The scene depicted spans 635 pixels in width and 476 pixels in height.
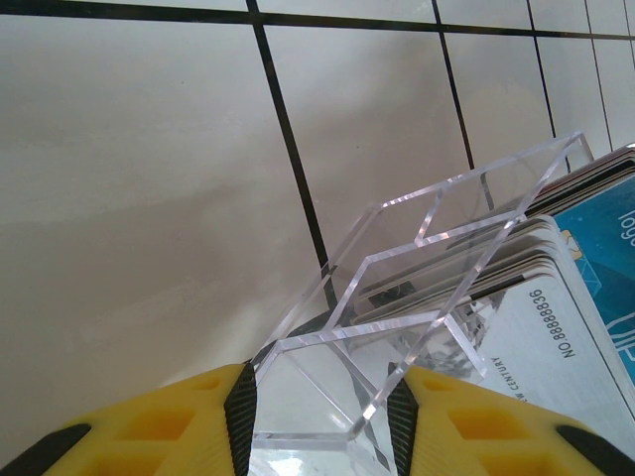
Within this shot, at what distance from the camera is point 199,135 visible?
0.356 feet

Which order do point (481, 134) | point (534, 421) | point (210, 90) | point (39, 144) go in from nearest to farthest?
point (534, 421)
point (39, 144)
point (210, 90)
point (481, 134)

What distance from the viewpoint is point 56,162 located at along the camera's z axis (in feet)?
0.289

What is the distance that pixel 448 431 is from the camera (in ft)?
0.201

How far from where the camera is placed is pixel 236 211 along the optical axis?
0.373 feet

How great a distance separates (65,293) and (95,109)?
0.044 meters

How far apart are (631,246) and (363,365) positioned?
7.6 centimetres

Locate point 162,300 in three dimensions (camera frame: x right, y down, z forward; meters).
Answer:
(-0.039, 0.015, 0.100)

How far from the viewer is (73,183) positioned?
90mm

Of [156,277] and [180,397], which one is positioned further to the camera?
[156,277]

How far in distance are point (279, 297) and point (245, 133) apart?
0.051m

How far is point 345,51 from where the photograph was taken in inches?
5.64

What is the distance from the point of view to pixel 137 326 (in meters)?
0.096

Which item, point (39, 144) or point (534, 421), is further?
point (39, 144)

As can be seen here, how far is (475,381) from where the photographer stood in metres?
0.093

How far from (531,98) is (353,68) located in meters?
0.143

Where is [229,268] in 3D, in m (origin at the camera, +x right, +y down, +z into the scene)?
(-0.024, 0.008, 0.111)

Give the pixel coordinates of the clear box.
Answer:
(437, 238)
